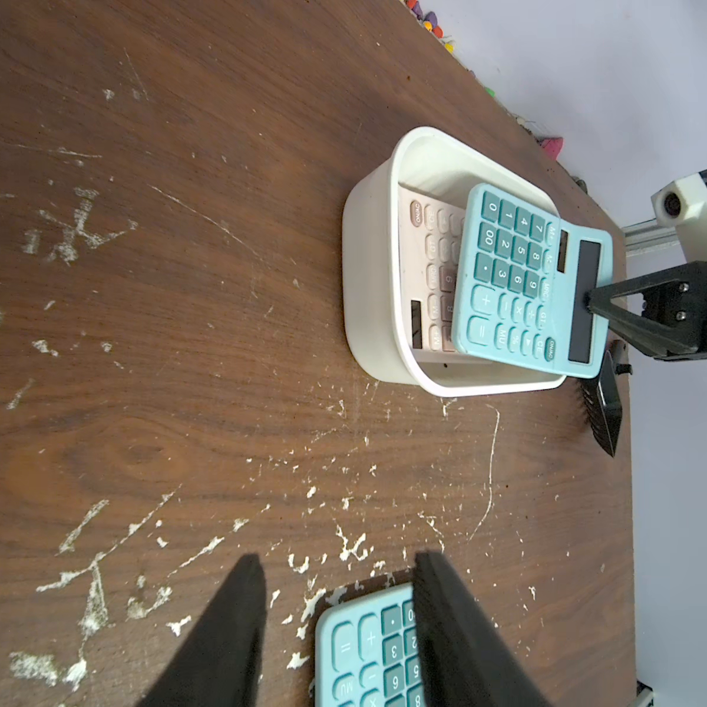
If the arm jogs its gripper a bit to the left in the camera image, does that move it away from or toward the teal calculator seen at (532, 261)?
away from
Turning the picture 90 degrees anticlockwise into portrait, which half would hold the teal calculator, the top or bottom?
top
